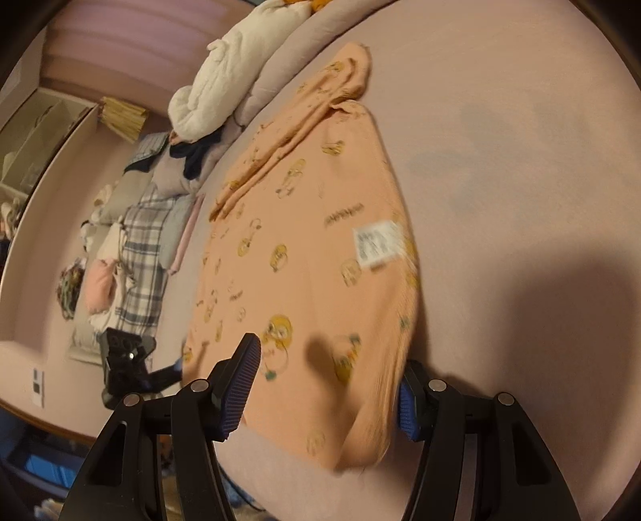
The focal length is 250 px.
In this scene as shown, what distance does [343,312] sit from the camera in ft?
0.40

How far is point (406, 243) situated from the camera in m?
0.10

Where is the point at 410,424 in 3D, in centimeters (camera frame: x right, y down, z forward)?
(2.9, 4.7, 6.5)

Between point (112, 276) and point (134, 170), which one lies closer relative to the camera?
point (112, 276)

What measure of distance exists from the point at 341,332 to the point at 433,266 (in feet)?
0.18

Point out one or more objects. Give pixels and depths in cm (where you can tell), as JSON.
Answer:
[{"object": "white padded cloth", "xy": [228, 67]}, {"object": "white care label", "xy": [379, 245], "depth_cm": 11.7}]

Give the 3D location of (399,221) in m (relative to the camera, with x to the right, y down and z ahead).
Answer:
(0.038, -0.026, 0.112)

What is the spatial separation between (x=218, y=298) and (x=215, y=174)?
0.56 meters

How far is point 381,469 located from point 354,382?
0.143 feet

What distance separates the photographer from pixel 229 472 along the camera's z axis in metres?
0.17

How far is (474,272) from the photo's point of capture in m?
0.08

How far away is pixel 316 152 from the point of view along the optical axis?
203 mm

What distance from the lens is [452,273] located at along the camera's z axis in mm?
87

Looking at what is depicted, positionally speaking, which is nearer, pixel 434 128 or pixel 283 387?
pixel 434 128

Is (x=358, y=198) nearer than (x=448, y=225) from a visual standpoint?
No

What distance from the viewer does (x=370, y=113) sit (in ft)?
0.53

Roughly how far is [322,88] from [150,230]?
0.91m

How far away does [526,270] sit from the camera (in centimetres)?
6.4
